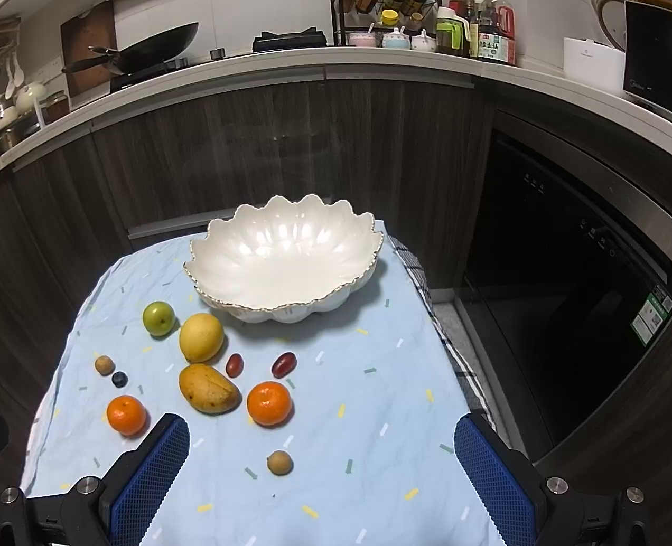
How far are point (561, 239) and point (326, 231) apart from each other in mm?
447

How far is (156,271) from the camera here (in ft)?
1.73

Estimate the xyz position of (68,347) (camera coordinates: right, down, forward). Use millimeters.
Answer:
(-420, 100, 375)

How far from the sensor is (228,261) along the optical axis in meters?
0.51

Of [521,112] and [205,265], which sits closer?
[205,265]

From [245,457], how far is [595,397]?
586 millimetres

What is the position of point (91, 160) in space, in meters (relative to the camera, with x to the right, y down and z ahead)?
(-0.630, -0.327, 0.647)

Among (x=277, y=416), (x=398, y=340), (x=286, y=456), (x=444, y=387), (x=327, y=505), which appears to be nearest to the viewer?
(x=327, y=505)

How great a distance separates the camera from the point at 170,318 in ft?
1.33

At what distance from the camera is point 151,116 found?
62.3 centimetres

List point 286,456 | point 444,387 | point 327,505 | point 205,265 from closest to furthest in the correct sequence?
point 327,505, point 286,456, point 444,387, point 205,265

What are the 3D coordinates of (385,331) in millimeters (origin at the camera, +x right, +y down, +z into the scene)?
(62, 72, 398)

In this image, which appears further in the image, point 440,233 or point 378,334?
point 440,233

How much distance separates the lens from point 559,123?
0.45m

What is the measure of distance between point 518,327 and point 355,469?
0.61 m

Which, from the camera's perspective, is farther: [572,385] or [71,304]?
[71,304]

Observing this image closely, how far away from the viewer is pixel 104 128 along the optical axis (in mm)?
607

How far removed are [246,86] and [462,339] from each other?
94.2cm

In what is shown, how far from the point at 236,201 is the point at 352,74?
427 mm

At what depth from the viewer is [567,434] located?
0.48 metres

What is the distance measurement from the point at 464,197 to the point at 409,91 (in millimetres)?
337

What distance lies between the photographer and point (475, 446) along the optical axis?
8.4 cm

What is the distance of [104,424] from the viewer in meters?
0.29
